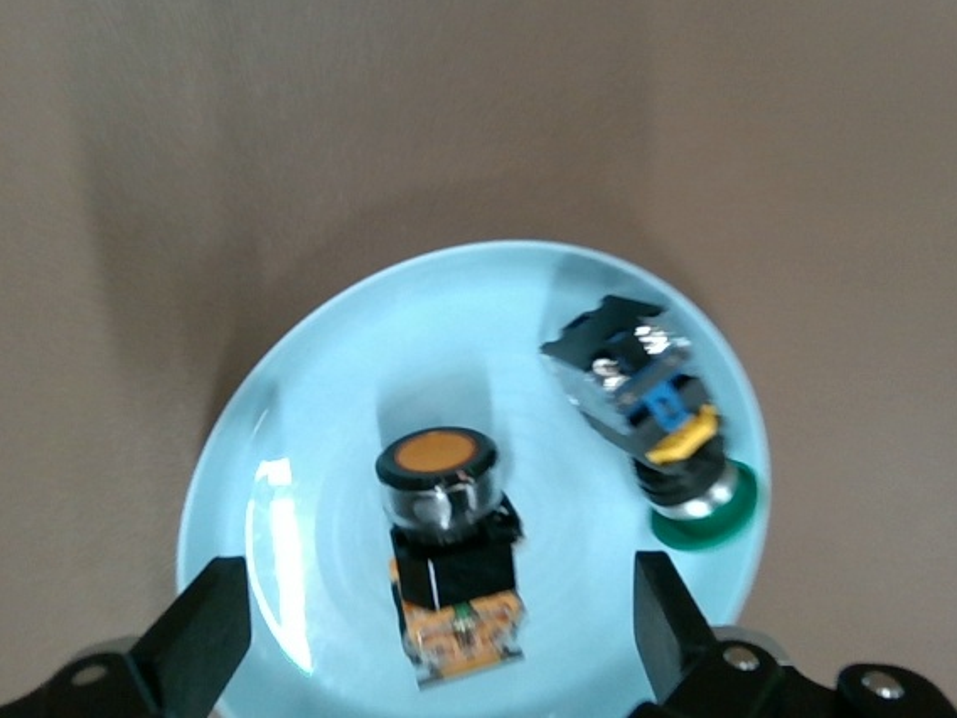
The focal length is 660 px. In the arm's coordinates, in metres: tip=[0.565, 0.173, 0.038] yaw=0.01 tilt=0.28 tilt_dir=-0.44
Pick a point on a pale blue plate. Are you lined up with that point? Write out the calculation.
Pale blue plate: pixel (280, 467)
Going straight down, the gripper lands at: (435, 537)
Offset right in the picture ~ -0.041 m
Offset up in the picture ~ 0.013 m
Picture right, in the arm's axes = (cos(yaw), sin(yaw)) = (cos(0.01), sin(0.01)) = (1.000, 0.010)
Picture up, in the arm's axes = (-sin(yaw), cos(yaw)) = (-0.010, 1.000)
Move = offset right * picture right + offset up * picture up = -0.041 * (1.000, 0.010) + 0.013 * (-0.010, 1.000) = (-0.041, 0.013) m
Goal = tip + move = (0.565, 0.173) + (-0.041, 0.013) = (0.524, 0.186) m
Distance to move = sqrt((-0.041)**2 + 0.013**2) = 0.043 m
Lined up (within 0.02 m)? 0.043 >= 0.02, so no
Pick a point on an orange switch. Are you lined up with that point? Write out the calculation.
Orange switch: pixel (442, 551)
Going straight down, the gripper lands at: (435, 537)
Offset right in the picture ~ 0.002 m
Offset up in the picture ~ -0.005 m
Picture right, in the arm's axes = (cos(yaw), sin(yaw)) = (cos(0.01), sin(0.01)) = (1.000, 0.010)
Picture up, in the arm's axes = (-sin(yaw), cos(yaw)) = (-0.010, 1.000)
Move = offset right * picture right + offset up * picture up = 0.002 * (1.000, 0.010) + (-0.005) * (-0.010, 1.000) = (0.002, -0.005) m
Goal = tip + move = (0.565, 0.173) + (0.002, -0.005) = (0.567, 0.168) m
Distance to move = sqrt(0.002**2 + (-0.005)**2) = 0.005 m
Lined up (within 0.02 m)? 0.005 < 0.02, so yes
